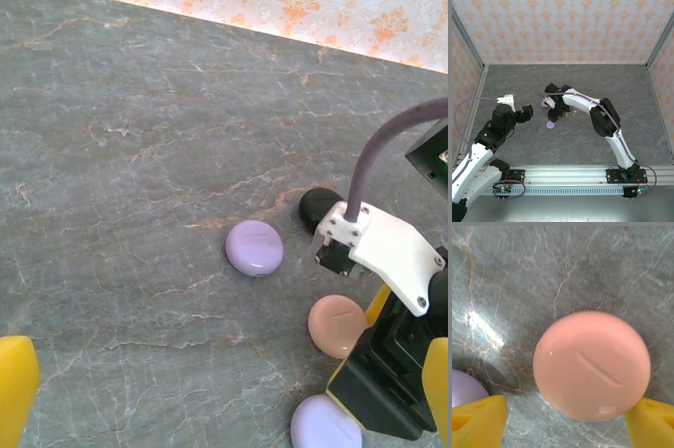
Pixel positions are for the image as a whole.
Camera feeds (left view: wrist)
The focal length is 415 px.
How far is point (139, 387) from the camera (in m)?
0.277
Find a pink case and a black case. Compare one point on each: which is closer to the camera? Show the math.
Pink case: pixel (338, 324), depth ~ 32.6 cm
Black case: pixel (319, 201), depth ~ 38.7 cm
Depths: 32.6 < 38.7
Closer: pink case
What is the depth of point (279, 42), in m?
0.554
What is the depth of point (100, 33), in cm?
46.8
